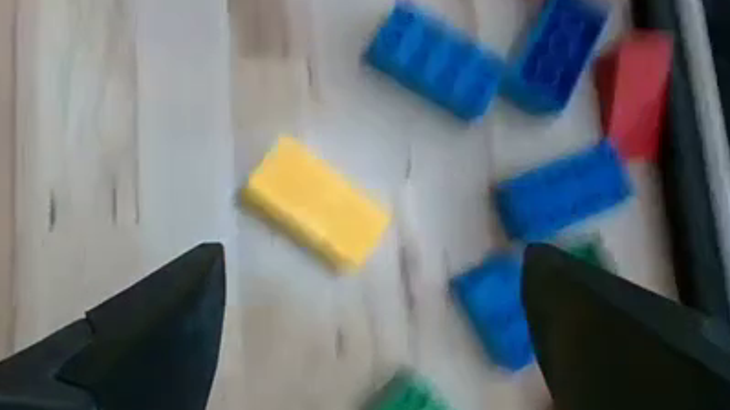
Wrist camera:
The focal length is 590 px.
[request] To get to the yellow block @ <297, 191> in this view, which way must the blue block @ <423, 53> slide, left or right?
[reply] left
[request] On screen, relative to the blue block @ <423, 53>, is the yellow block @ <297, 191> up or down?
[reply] down
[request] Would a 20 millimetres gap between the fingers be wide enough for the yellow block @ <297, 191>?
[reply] no
